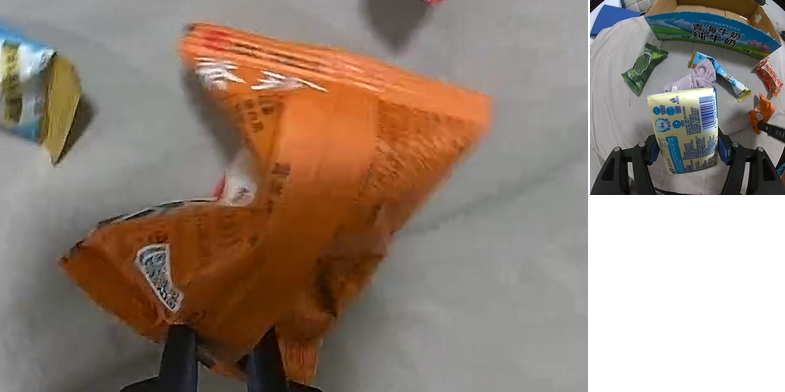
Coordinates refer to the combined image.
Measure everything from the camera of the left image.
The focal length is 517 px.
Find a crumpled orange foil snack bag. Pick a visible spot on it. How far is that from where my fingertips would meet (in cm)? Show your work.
Where the fingertips would meet: at (238, 339), depth ≈ 12.9 cm
Crumpled orange foil snack bag: at (292, 185), depth ≈ 9.0 cm
Forward = object depth - fingertip depth = 9.0 - 12.9 = -3.9 cm
Right of the fingertips ≈ 0.9 cm
Down from the fingertips ≈ -3.9 cm
Distance = sqrt(forward^2 + right^2 + down^2) = sqrt((-3.9)^2 + 0.9^2 + (-3.9)^2) = 5.6 cm
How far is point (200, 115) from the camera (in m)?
0.126
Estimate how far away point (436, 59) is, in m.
0.117
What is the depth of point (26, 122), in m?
0.129
